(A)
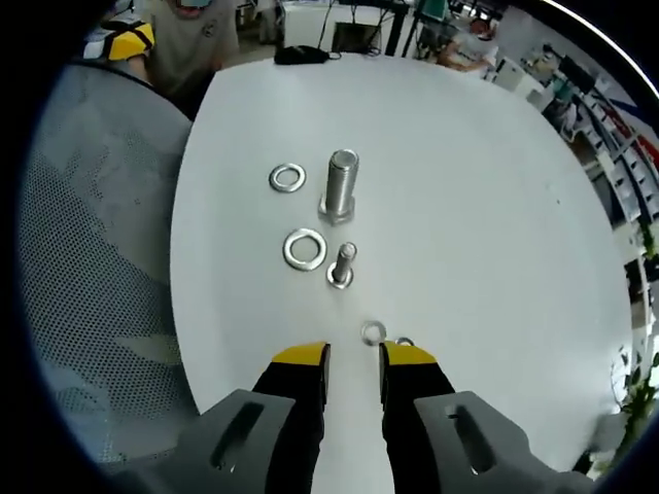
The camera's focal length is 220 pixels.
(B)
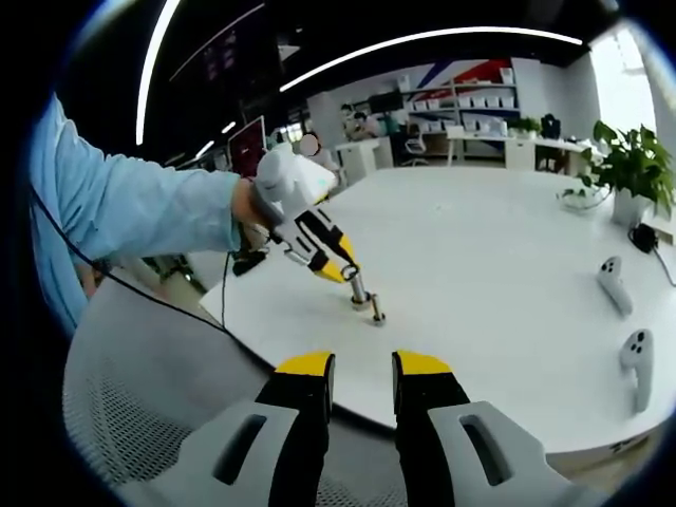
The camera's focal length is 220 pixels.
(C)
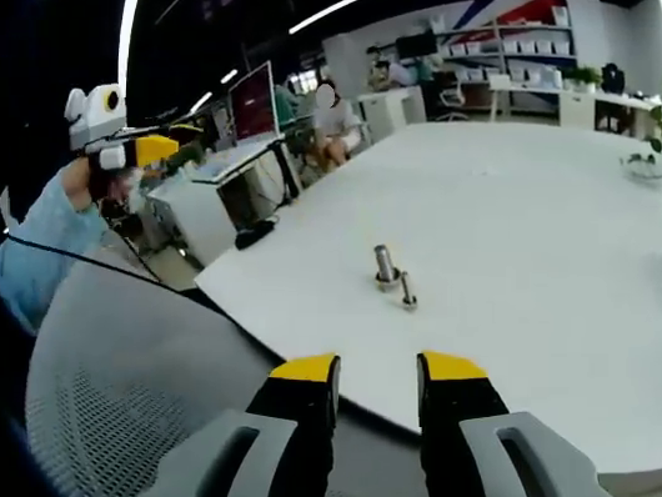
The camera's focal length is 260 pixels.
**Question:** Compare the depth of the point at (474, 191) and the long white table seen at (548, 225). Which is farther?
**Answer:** The point at (474, 191).

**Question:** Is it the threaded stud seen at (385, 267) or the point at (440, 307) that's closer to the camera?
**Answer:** The point at (440, 307).

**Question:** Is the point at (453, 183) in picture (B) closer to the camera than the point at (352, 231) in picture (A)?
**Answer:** No.

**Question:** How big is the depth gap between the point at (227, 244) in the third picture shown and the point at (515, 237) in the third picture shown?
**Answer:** 197.6 cm.

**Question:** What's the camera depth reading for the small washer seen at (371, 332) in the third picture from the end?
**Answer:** 15.7 cm.

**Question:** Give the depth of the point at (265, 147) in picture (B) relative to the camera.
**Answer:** 69.8 cm.

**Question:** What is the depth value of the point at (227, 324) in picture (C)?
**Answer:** 41.7 cm.

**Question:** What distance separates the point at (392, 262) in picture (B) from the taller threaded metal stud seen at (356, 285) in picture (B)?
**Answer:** 13.9 cm.

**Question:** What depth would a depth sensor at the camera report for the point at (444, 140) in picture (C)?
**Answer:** 84.7 cm.

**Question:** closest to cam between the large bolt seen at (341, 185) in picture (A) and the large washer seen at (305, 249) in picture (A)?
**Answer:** The large bolt.

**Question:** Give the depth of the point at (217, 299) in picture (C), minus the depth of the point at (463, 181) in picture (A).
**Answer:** 26.7 cm.

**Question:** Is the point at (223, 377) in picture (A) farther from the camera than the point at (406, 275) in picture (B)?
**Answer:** No.

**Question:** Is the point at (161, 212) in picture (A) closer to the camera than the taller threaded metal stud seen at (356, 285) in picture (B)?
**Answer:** Yes.

